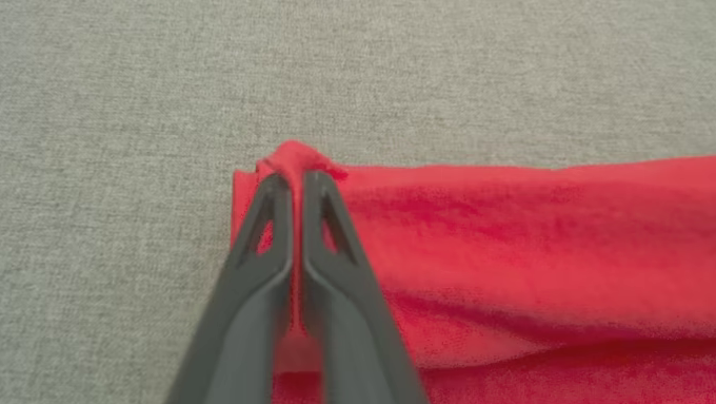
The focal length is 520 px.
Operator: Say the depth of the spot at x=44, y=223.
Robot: about 0.145 m
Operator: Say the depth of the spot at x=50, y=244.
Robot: about 0.142 m
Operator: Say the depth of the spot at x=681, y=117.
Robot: about 0.210 m
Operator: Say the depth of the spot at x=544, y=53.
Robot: about 0.226 m
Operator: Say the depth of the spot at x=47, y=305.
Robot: about 0.132 m
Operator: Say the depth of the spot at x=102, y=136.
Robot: about 0.166 m
